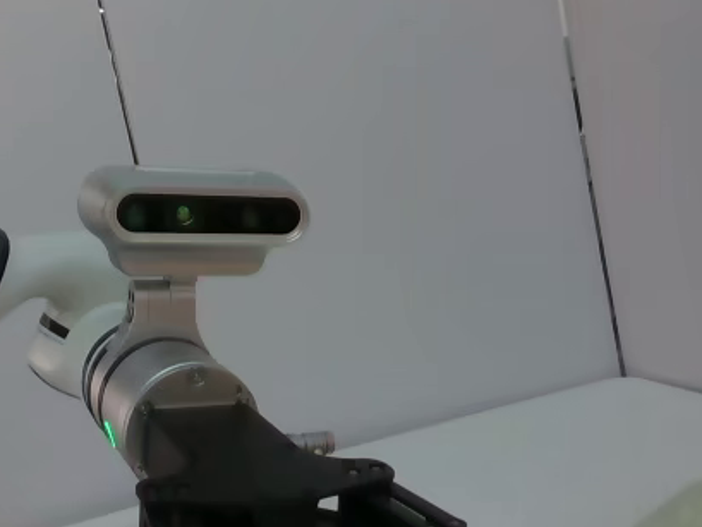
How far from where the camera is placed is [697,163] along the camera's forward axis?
839mm

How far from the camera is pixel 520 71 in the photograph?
947 millimetres

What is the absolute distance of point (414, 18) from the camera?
0.915 metres

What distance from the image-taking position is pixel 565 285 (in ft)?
3.200

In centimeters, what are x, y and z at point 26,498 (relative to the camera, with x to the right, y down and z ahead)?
(-26.9, 19.5, 84.7)

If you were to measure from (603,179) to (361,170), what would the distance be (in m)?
0.223

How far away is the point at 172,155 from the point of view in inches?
34.06

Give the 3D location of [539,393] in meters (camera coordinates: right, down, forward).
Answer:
(0.175, 0.121, 0.978)

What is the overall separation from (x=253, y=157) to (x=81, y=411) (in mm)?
259

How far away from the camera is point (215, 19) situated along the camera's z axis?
866 millimetres

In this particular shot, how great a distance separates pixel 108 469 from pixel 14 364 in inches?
4.69

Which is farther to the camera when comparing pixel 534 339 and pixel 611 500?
pixel 534 339

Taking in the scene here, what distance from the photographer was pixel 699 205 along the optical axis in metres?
0.848

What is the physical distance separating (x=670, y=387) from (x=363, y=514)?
25.68 inches

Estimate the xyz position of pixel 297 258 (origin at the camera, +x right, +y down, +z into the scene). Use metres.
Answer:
(-0.046, -0.005, 0.904)

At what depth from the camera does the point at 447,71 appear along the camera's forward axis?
92.8 centimetres

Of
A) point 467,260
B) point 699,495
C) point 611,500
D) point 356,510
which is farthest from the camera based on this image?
point 467,260

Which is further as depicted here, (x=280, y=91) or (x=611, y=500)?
(x=280, y=91)

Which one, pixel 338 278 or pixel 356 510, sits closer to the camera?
pixel 356 510

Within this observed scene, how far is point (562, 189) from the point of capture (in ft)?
3.172

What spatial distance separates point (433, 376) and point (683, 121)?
0.302 meters

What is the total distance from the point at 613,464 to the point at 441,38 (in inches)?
15.52

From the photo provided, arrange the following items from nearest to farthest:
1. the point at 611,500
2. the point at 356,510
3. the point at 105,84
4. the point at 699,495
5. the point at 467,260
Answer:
the point at 356,510 < the point at 699,495 < the point at 611,500 < the point at 105,84 < the point at 467,260
